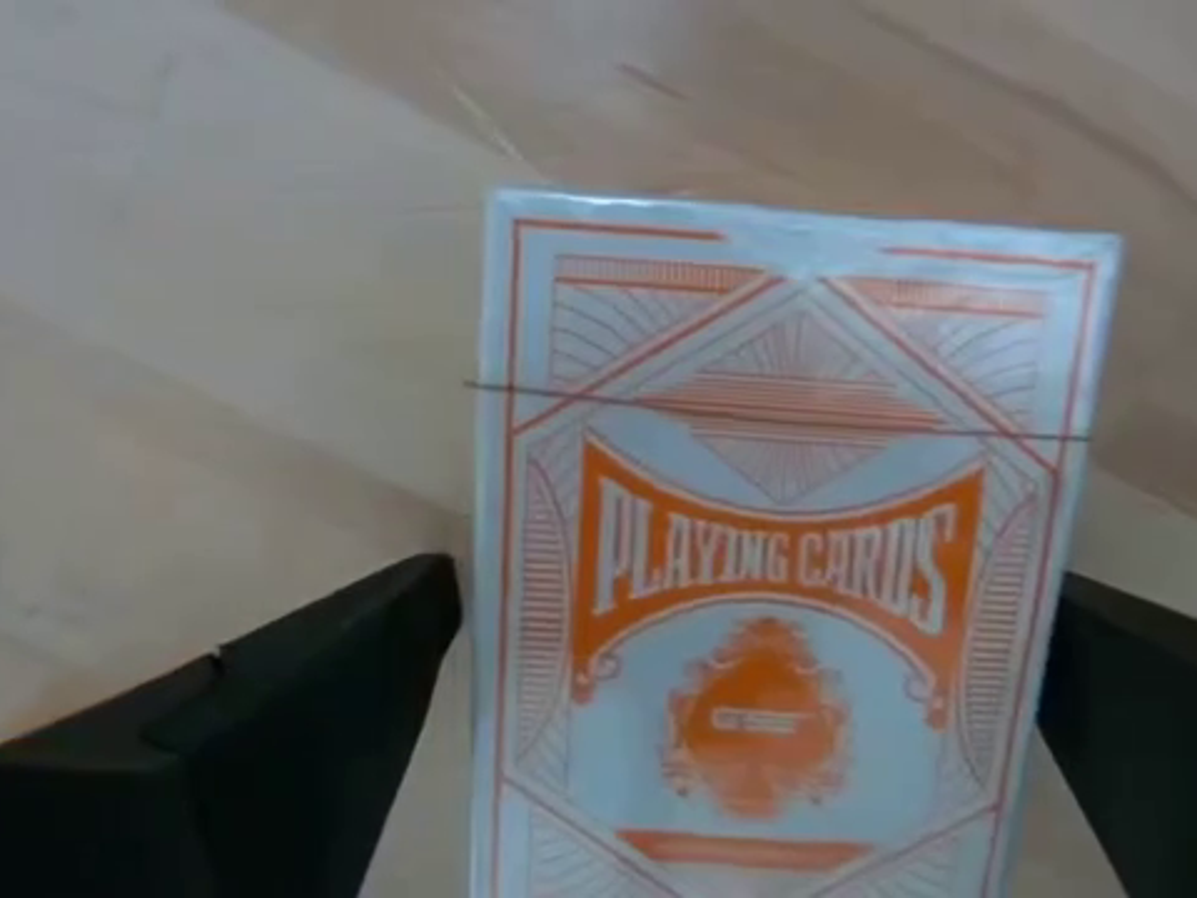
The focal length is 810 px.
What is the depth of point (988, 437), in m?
0.082
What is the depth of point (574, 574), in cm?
8.6
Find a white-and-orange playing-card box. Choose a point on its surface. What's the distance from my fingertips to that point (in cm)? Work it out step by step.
Where the fingertips would meet: at (733, 589), depth ≈ 10.9 cm
White-and-orange playing-card box: at (789, 387), depth ≈ 8.1 cm
Ahead = object depth - fingertip depth = 8.1 - 10.9 = -2.8 cm
Right of the fingertips ≈ 0.3 cm
Down from the fingertips ≈ -2.5 cm
Distance = sqrt(ahead^2 + right^2 + down^2) = sqrt((-2.8)^2 + 0.3^2 + (-2.5)^2) = 3.8 cm
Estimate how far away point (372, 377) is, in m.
0.099
